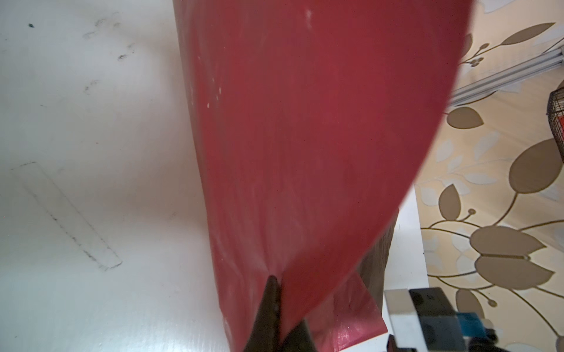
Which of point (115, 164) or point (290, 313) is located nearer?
point (290, 313)

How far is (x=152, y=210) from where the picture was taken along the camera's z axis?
0.177 m

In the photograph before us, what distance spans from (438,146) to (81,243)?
898 mm

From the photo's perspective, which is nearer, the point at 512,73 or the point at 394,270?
the point at 394,270

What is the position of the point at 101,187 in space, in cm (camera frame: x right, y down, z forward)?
(-14.5, 0.9, 15.8)

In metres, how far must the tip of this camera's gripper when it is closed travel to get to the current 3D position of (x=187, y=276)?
0.132

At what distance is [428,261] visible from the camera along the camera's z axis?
2.135 ft

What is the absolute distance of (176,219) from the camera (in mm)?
188

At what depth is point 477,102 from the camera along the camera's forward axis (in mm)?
631

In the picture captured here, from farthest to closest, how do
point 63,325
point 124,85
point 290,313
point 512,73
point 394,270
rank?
point 512,73, point 394,270, point 124,85, point 63,325, point 290,313

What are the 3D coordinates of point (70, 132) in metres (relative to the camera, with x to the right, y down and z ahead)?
(-0.164, -0.031, 0.153)

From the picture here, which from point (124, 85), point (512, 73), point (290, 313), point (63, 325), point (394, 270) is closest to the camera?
point (290, 313)

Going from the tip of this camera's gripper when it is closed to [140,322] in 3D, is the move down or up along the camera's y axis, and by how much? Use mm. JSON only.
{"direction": "down", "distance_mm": 60}

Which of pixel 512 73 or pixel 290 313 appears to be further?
pixel 512 73

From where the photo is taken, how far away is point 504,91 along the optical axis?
1.930ft

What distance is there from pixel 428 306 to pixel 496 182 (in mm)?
656

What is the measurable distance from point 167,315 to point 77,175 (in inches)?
5.08

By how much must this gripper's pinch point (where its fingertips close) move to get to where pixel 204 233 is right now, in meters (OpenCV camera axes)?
(-0.078, 0.006, 0.108)

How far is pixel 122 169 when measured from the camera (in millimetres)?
169

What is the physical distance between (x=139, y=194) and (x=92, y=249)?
4.7 cm

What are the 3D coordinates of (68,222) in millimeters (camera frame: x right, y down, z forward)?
(-155, 32, 143)

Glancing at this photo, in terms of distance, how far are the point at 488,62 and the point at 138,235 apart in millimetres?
865

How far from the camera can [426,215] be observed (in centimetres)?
67.9

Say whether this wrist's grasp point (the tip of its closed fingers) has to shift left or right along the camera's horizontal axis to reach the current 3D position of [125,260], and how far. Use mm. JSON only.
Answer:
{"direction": "left", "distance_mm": 125}

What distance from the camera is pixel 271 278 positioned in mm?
88

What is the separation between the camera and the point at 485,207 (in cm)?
57.5

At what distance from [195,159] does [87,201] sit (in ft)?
0.291
